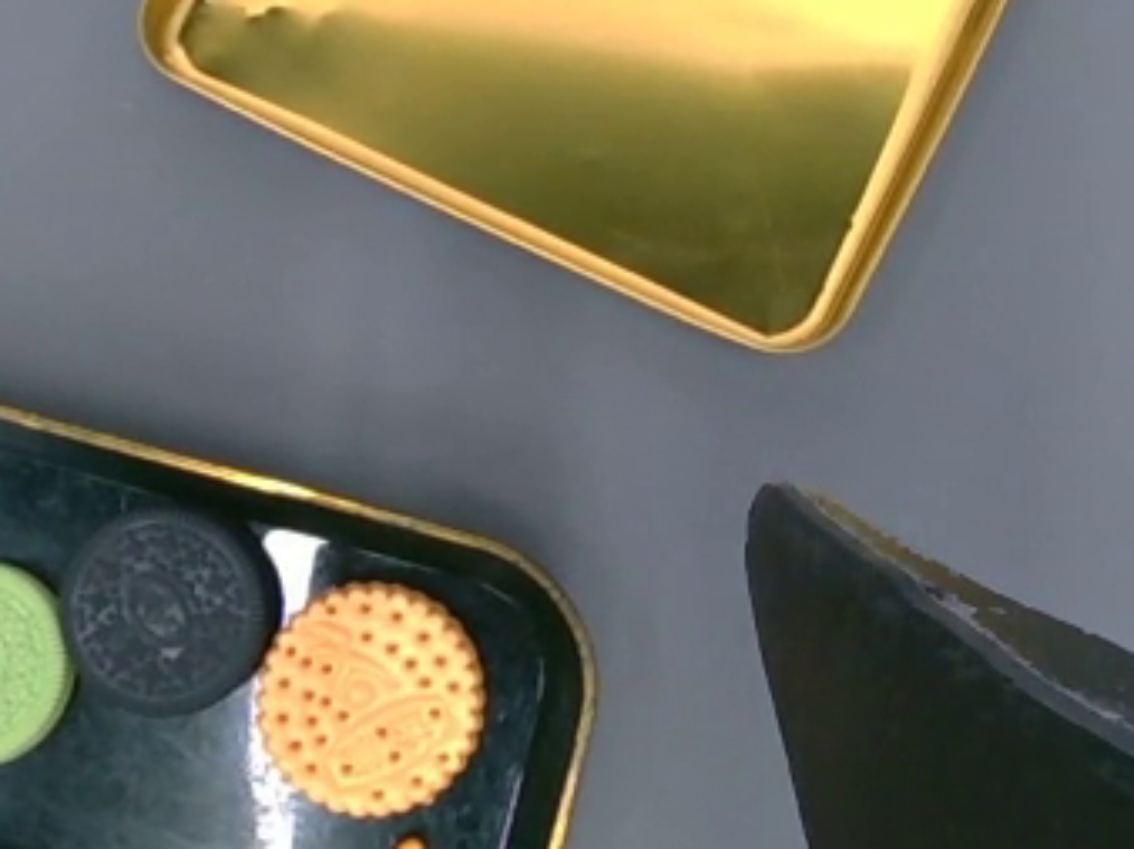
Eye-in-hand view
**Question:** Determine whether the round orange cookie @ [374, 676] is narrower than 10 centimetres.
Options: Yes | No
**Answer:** Yes

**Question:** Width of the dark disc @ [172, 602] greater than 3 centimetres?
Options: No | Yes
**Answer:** Yes

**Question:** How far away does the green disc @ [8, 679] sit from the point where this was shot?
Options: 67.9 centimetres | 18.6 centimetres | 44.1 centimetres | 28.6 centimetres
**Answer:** 28.6 centimetres

